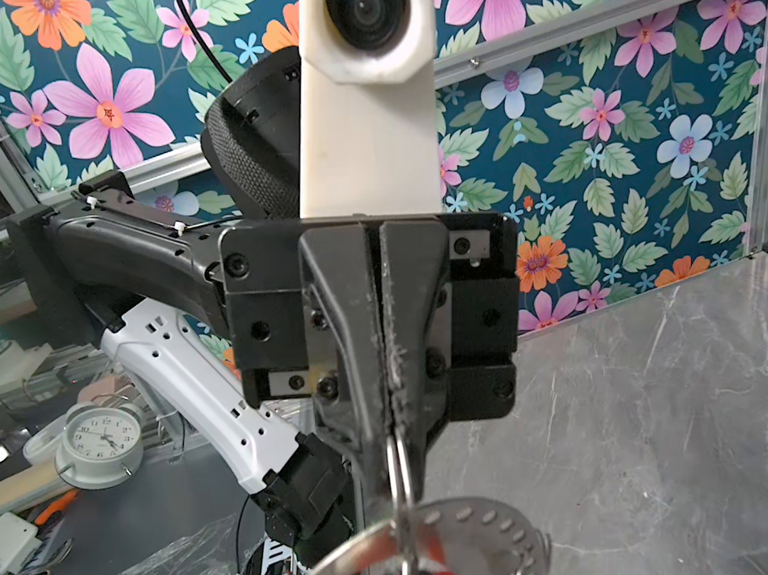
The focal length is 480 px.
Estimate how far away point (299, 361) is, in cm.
17.2
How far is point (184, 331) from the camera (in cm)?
45.7
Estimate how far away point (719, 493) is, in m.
0.483
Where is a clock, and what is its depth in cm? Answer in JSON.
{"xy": [98, 457], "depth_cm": 70.7}
